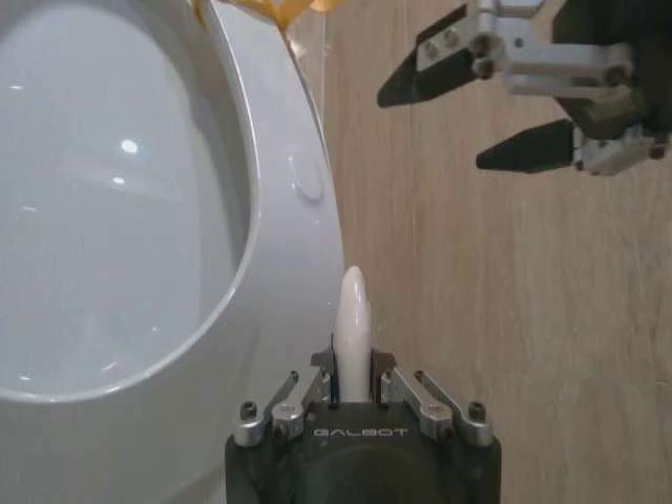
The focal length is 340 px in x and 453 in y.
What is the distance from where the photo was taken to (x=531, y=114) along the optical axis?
1.598ft

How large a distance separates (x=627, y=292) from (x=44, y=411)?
51.3 centimetres

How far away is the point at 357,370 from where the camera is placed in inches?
7.04

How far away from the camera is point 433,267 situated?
56.9 cm

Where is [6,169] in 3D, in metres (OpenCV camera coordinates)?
(-0.219, -0.044, 0.222)

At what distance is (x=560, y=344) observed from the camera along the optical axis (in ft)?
1.386

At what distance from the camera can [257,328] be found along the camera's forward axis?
0.234 metres

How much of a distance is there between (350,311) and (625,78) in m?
0.138

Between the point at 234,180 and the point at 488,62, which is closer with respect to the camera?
the point at 488,62

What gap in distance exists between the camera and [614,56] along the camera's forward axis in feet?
0.394

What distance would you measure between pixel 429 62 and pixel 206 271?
21.2 centimetres

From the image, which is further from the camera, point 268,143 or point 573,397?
point 573,397

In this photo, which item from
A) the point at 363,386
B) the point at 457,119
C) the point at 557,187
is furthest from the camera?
the point at 457,119

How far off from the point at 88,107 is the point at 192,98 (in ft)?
0.268

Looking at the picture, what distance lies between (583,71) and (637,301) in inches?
14.00

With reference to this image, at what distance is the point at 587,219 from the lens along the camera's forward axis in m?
0.415

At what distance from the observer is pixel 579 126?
17.4 cm

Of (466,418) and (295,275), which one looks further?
(295,275)

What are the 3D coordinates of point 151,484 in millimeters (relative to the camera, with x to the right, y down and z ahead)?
(-108, 97, 194)

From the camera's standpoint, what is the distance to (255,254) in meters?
0.240

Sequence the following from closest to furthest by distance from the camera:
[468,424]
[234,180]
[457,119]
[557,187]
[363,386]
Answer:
1. [468,424]
2. [363,386]
3. [234,180]
4. [557,187]
5. [457,119]

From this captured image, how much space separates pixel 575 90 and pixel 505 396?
407 mm

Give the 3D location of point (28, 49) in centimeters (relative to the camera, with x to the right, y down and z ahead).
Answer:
(-22.5, -11.4, 24.5)
